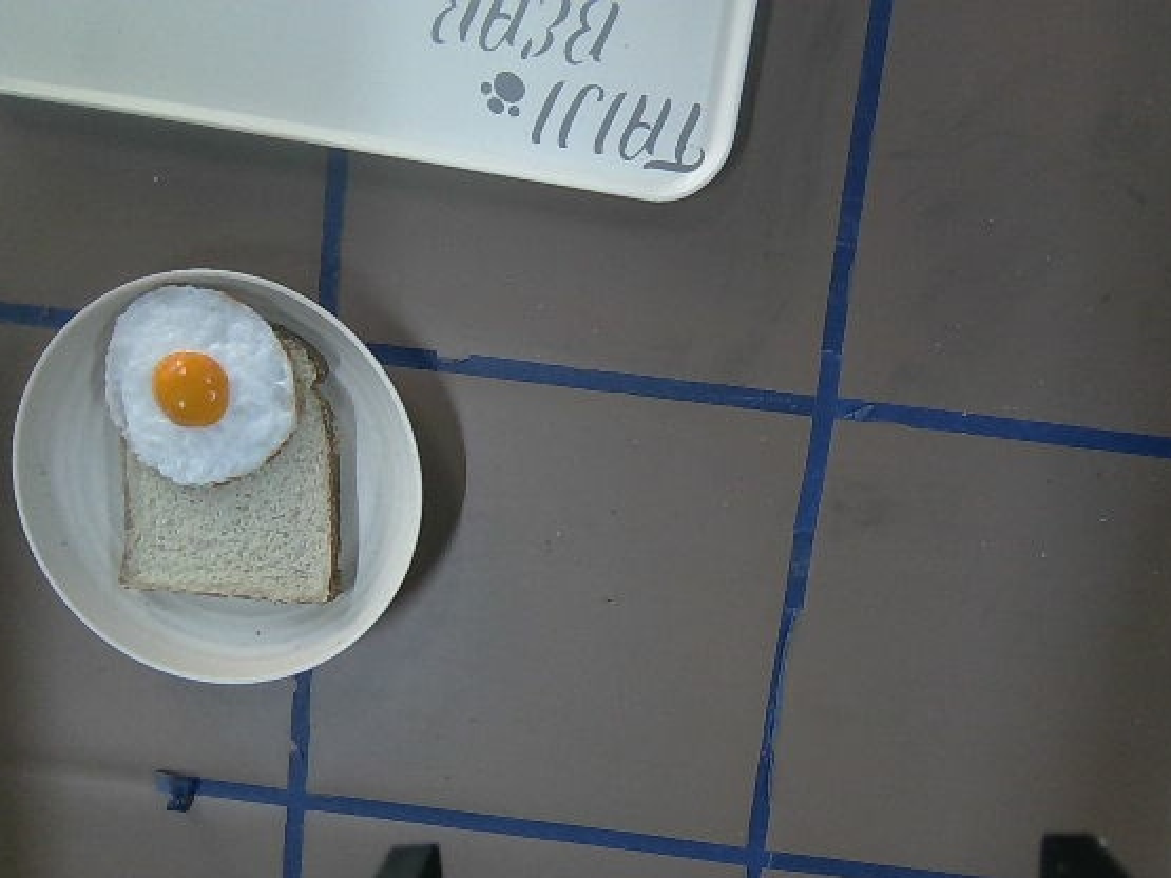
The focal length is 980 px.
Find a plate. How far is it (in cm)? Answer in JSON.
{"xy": [201, 638], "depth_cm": 49.9}
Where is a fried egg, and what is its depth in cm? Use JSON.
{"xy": [201, 399], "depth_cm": 45.4}
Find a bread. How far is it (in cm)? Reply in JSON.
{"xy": [252, 537], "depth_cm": 48.0}
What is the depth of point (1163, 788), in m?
0.503
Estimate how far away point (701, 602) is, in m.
0.496
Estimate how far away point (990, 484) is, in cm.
48.0
